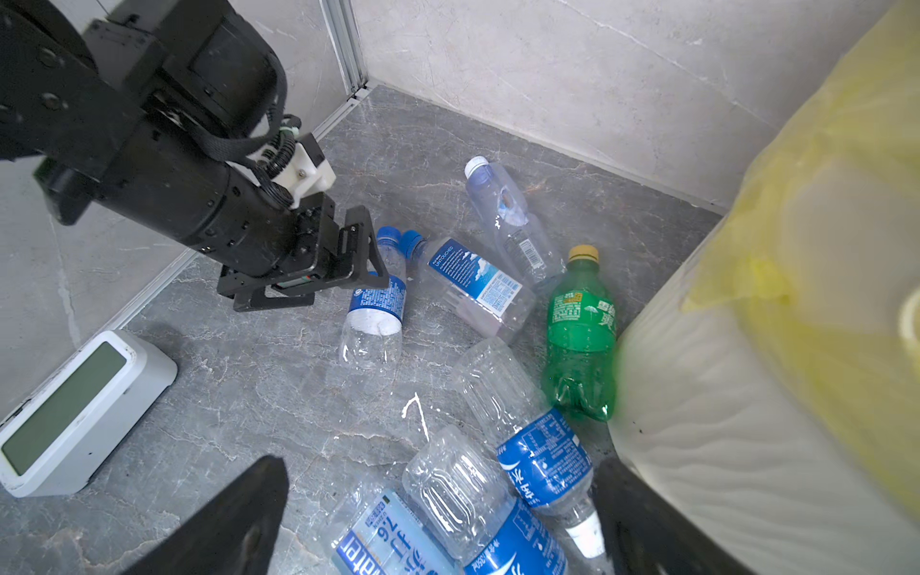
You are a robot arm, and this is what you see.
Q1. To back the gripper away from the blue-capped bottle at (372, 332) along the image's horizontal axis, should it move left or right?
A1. right

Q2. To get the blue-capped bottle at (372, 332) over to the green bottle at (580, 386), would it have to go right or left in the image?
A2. right

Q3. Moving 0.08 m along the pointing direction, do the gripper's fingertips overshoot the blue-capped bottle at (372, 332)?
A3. no

